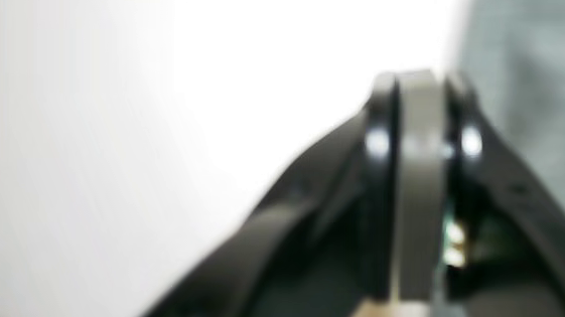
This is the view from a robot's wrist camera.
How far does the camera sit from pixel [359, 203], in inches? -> Depth: 3.6 in.
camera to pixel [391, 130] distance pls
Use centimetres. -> Depth: 9.5 cm.
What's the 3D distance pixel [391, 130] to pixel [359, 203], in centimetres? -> About 1.4 cm, straight-line.
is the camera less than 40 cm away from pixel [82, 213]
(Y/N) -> Y.
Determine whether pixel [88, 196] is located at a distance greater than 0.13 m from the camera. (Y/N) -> Y.
